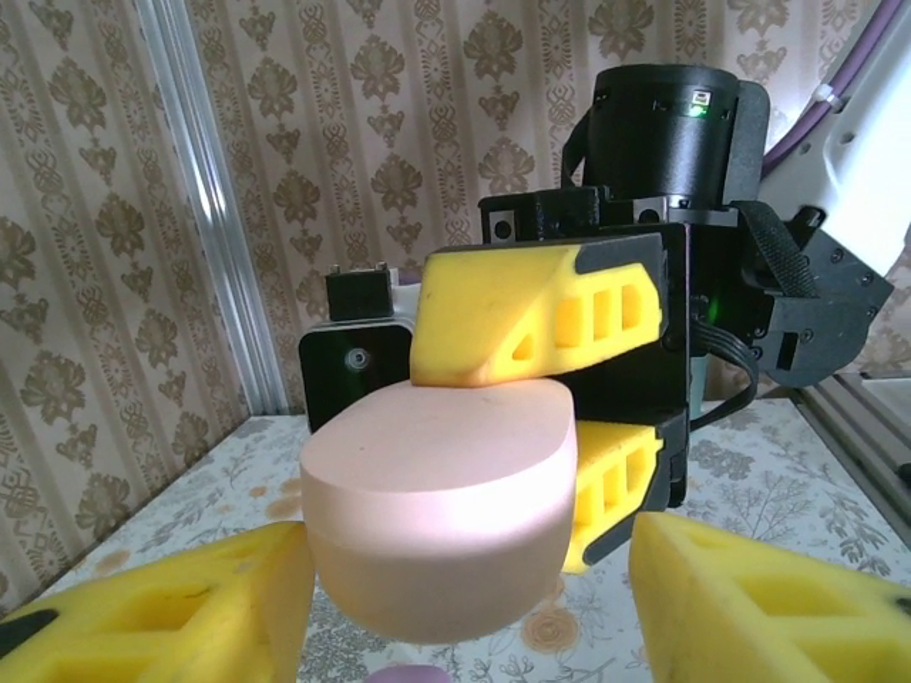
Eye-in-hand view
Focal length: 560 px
The pink egg-shaped charging case @ (437, 491): how wide?
37 mm.
Please report the distance between the lens and the pink egg-shaped charging case @ (437, 491).
65 mm.
